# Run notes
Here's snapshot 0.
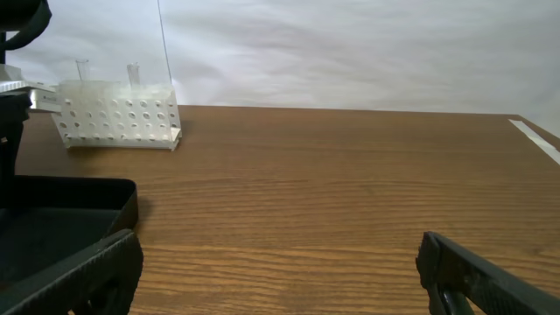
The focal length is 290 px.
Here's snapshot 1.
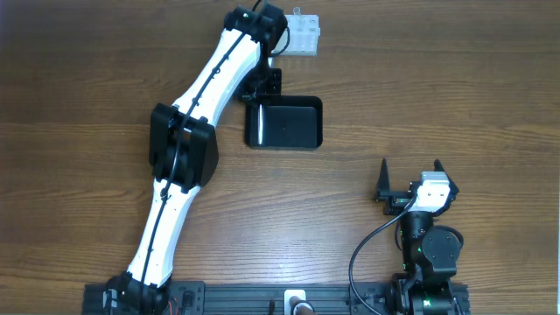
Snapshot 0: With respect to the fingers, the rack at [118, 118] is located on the left.
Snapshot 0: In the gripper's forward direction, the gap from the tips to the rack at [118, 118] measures 0.345 m.
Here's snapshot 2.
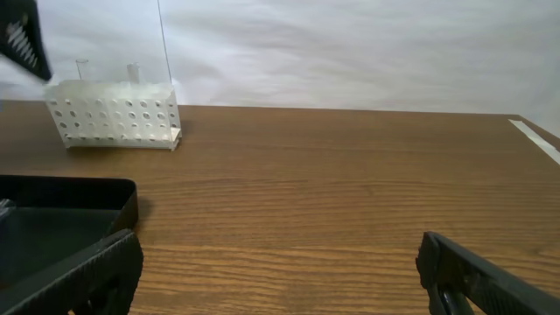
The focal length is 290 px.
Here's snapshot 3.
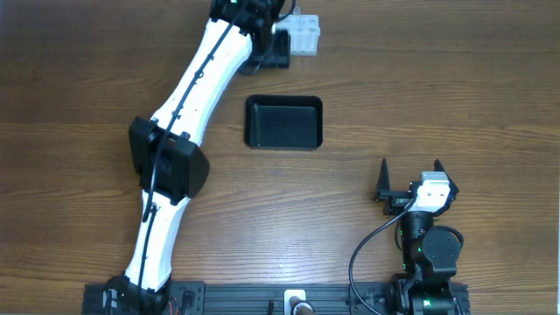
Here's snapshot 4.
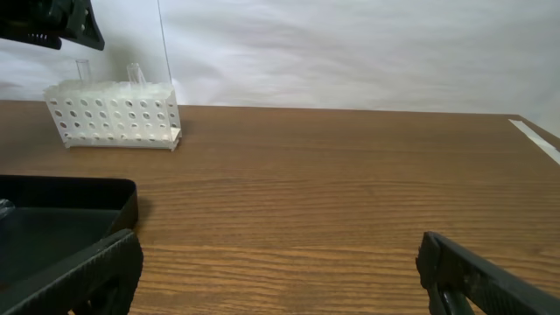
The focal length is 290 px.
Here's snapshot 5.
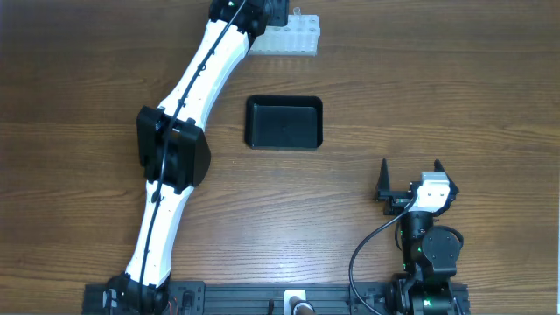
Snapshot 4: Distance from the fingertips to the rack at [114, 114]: 0.438 m.
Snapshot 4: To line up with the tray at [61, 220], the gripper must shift left.
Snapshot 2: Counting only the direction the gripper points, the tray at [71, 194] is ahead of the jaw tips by 0.196 m.
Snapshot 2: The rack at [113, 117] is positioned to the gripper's left.
